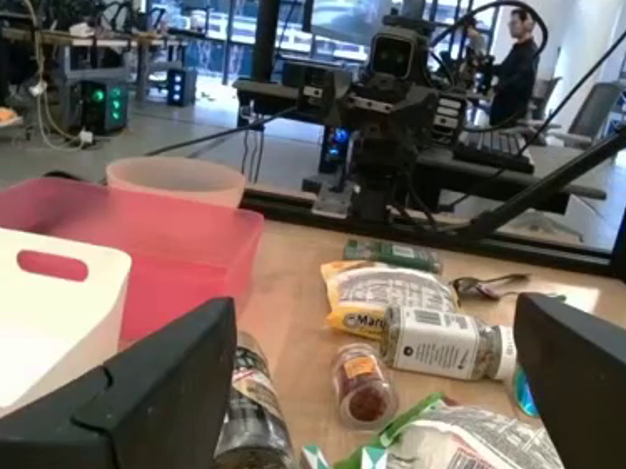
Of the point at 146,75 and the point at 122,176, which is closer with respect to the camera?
the point at 122,176

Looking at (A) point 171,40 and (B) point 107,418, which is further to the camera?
(A) point 171,40

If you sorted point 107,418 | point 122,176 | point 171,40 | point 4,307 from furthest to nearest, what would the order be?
point 171,40, point 122,176, point 4,307, point 107,418

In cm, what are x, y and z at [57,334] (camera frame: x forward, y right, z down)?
(42.0, -19.7, 7.7)

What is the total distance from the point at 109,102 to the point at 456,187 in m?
4.144

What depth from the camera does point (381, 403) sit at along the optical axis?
0.367 metres

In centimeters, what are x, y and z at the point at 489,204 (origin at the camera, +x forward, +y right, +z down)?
(104.1, 34.3, -5.9)

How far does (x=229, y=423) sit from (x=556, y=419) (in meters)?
0.215

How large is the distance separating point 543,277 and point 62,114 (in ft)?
14.395

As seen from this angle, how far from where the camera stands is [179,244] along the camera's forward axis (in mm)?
600

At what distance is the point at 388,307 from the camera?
1.549 feet

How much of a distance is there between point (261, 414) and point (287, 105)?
926mm

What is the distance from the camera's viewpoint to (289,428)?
36.9 cm

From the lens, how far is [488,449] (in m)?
0.307

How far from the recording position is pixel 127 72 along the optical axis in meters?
4.902

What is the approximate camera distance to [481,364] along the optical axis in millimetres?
441

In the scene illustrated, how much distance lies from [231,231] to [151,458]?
528 millimetres

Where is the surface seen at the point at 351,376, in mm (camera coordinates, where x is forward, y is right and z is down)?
(370, 26, 96)

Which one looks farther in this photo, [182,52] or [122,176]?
[182,52]

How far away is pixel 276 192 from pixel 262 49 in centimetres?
49.9

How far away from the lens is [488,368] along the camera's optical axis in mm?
442

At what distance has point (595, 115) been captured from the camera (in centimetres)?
338.0

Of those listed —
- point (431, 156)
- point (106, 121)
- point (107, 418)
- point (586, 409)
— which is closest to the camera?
point (107, 418)
